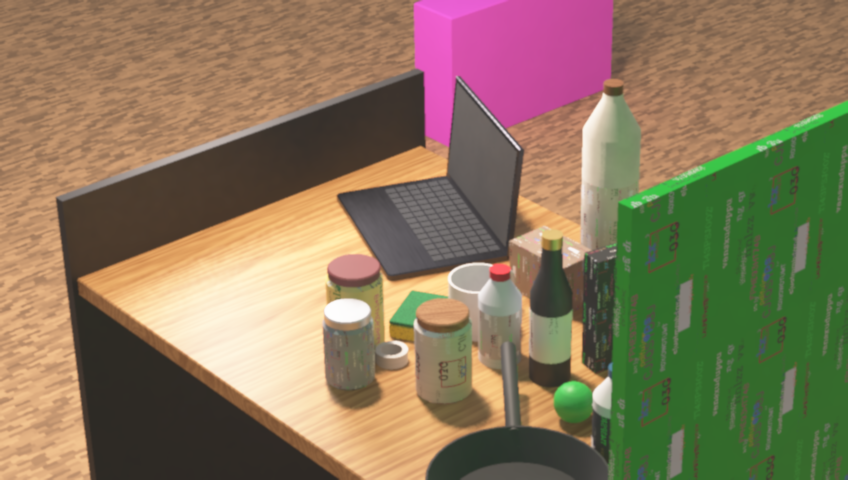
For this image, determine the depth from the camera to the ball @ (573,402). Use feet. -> 8.5 feet
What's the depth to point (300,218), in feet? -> 10.4 feet
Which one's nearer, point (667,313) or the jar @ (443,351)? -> point (667,313)
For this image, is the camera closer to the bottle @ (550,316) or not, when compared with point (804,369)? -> no
